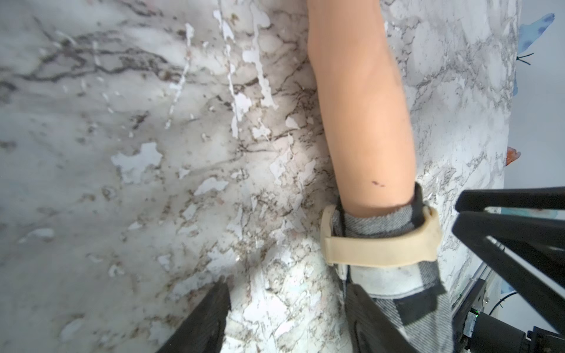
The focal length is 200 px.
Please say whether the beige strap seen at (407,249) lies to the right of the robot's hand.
yes
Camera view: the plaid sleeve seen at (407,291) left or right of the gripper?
I'd say right.
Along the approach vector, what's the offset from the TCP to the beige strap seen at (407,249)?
The beige strap seen at (407,249) is 0.7 cm ahead.
